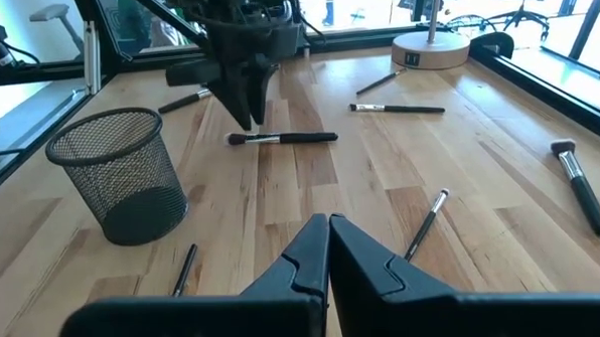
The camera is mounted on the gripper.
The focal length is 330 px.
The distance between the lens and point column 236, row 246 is 288 mm.
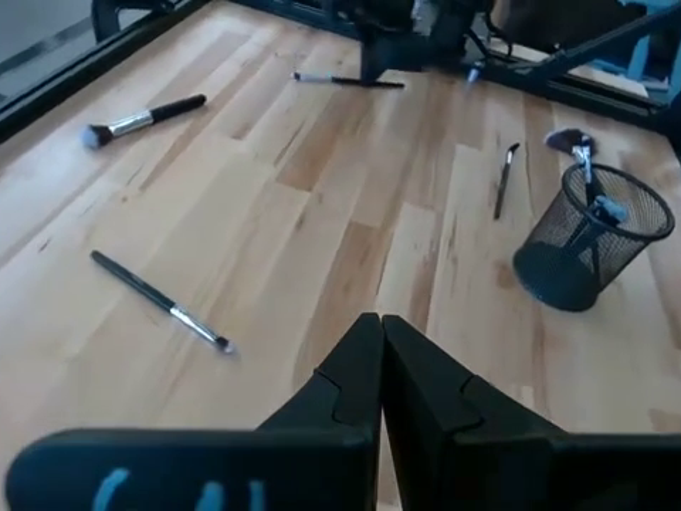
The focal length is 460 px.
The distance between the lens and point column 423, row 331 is 360 mm.
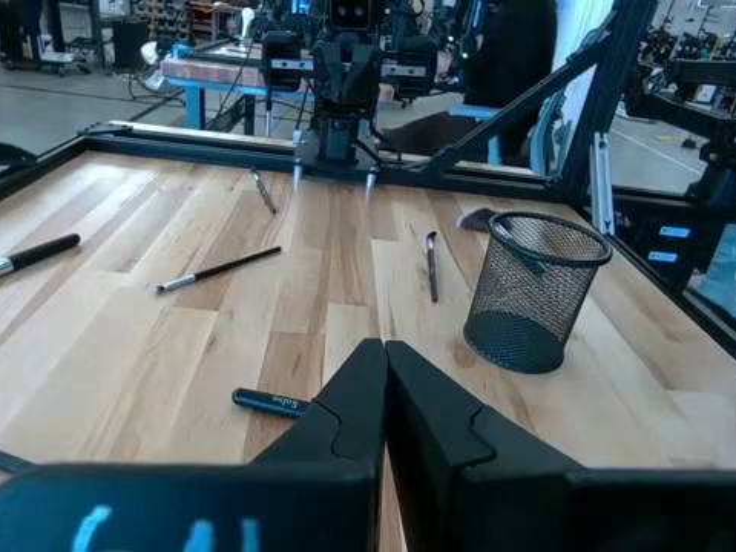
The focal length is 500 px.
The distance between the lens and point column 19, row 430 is 268 mm.
